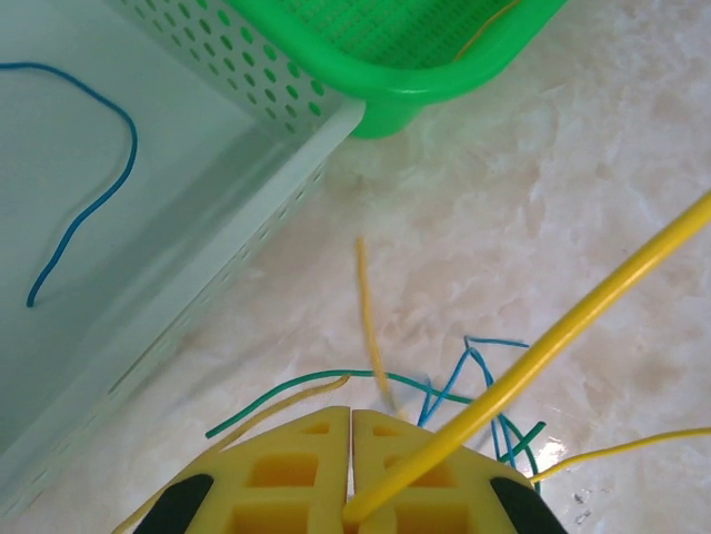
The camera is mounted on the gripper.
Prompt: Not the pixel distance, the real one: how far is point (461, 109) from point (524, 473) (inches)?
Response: 8.9 inches

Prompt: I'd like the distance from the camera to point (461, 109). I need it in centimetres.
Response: 29.4 centimetres

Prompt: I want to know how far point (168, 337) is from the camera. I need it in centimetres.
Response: 22.8 centimetres

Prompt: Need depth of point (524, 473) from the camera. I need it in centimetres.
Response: 23.6 centimetres

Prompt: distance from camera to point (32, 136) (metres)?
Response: 0.251 metres

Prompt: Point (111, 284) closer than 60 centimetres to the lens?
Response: Yes

